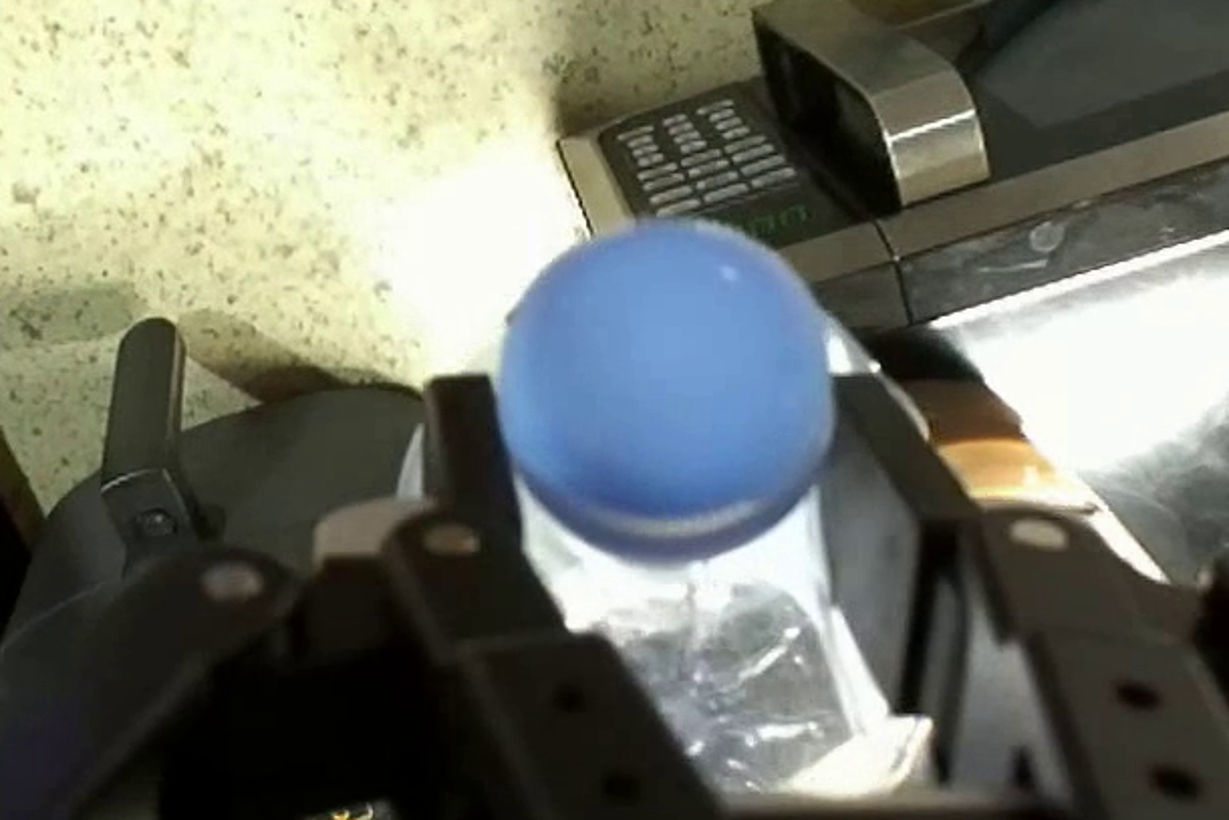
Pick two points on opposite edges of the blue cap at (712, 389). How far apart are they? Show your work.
Real size ≈ 3.4 cm
Edge pixels: (498, 389), (831, 389)
Apparent size = 831 - 498 = 333 px
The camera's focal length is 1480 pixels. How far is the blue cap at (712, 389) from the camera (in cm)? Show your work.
Depth = focal length × real size / apparent size = 1480 × 3.4 / 333 = 15.1 cm
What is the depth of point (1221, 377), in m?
0.50
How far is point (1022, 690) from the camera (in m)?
0.10
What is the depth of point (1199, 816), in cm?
8.7
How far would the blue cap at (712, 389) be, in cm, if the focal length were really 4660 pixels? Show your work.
Depth = focal length × real size / apparent size = 4660 × 3.4 / 333 = 47.6 cm
